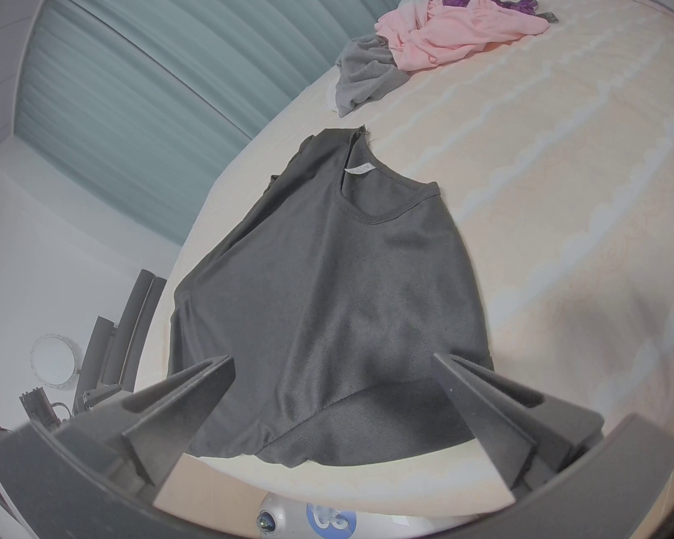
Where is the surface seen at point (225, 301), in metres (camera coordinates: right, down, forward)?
(-0.174, 0.053, 0.317)

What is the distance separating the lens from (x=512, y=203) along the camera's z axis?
122 millimetres

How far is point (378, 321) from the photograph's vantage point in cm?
15.1

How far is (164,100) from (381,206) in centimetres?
188.0

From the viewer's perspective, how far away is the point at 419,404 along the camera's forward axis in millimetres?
106

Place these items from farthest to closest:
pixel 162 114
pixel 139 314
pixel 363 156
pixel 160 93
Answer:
1. pixel 139 314
2. pixel 162 114
3. pixel 160 93
4. pixel 363 156

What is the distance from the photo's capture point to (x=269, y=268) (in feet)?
0.91

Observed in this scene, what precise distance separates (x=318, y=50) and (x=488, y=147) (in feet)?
4.97

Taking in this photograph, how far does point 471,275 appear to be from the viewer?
0.12m

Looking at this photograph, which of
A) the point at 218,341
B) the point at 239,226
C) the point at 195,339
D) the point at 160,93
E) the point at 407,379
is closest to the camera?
the point at 407,379

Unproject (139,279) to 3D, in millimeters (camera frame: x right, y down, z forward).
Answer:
(-2024, 146, 1733)

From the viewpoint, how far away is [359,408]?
0.12 meters

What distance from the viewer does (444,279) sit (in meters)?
0.13

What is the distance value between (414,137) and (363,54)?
24.9 cm

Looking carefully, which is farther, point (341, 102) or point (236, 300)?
point (341, 102)

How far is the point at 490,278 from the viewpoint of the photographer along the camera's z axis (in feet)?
0.39

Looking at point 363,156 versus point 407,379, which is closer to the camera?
point 407,379

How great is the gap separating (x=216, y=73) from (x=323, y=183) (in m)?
1.54

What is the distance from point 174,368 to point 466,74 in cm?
69.5

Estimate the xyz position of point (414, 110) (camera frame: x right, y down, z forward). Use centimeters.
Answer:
(10.5, -20.6, 23.4)

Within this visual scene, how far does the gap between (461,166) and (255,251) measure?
0.972 feet

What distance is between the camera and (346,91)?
34.1 centimetres
